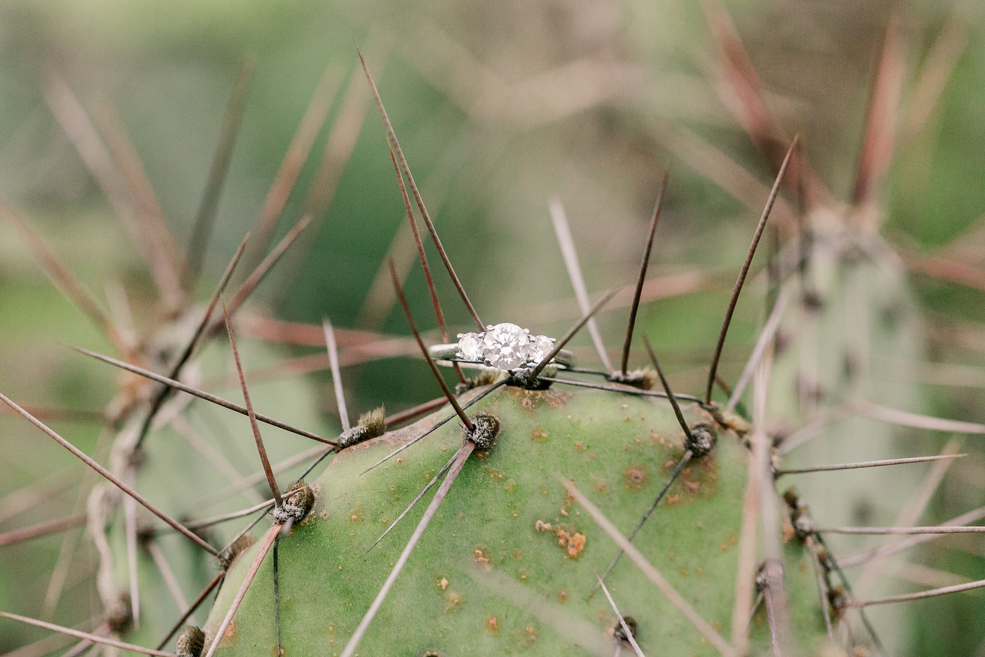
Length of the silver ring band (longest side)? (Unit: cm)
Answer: 1.9 cm
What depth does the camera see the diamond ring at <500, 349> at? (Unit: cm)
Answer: 11.3 cm
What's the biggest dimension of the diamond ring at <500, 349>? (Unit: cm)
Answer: 1.9 cm
